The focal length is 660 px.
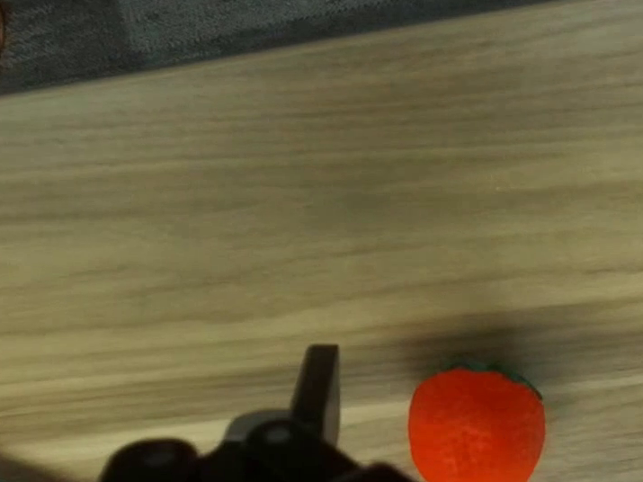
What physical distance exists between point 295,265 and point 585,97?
0.347ft

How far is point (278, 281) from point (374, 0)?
3.680 ft

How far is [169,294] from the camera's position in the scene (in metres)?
0.229

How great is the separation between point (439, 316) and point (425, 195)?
0.141ft

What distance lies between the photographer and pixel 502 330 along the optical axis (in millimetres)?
222

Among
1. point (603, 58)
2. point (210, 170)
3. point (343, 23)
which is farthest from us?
point (343, 23)

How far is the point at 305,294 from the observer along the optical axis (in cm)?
22.4

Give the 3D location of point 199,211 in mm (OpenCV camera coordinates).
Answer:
(-39, -9, 218)

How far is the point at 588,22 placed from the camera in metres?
0.188

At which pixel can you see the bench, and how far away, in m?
(445, 192), 0.209 m

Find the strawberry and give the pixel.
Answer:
[476, 441]

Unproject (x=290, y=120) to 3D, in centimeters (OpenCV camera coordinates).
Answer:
(-0.9, -3.7, 20.6)

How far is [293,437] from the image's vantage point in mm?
112

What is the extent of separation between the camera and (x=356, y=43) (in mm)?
197

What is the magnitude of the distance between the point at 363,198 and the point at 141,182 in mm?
70

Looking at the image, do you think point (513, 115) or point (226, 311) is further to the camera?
point (226, 311)

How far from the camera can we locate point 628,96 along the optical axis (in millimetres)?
193

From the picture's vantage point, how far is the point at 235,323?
0.756ft
